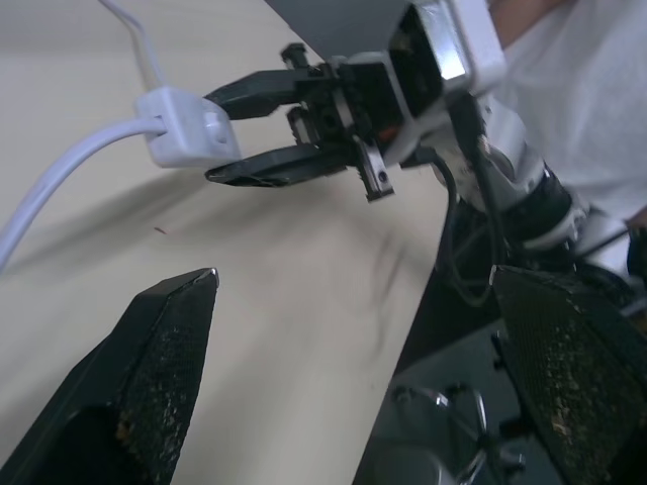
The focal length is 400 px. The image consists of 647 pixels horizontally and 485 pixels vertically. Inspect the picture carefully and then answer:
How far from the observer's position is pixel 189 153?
147 millimetres

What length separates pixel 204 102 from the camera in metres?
0.17

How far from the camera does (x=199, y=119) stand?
159 mm

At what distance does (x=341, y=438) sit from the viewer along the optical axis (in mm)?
216

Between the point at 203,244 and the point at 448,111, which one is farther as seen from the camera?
the point at 203,244

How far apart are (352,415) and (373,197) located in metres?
0.13

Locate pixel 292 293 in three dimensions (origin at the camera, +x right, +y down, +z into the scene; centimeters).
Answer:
(-2.0, 3.2, 25.9)

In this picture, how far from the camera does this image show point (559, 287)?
0.253 ft

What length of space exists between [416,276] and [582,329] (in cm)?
31.3

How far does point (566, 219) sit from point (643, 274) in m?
0.08

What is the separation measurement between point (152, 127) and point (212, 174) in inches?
1.83

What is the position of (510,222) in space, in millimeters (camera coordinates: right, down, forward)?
(141, -16, 300)

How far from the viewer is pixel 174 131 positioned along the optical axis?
0.473 ft

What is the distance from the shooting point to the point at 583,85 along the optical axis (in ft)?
2.01

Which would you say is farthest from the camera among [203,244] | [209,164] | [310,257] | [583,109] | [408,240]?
[583,109]

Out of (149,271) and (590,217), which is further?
(590,217)

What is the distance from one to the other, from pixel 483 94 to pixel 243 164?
0.11m

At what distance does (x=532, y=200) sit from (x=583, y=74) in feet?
1.56

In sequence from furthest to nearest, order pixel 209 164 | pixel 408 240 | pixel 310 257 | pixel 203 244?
pixel 408 240
pixel 310 257
pixel 203 244
pixel 209 164

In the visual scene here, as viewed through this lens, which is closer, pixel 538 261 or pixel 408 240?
pixel 538 261

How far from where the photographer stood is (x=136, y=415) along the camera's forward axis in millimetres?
60

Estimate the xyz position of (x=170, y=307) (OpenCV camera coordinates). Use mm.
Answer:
(-28, 12, 73)

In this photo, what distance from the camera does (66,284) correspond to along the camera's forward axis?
0.563ft
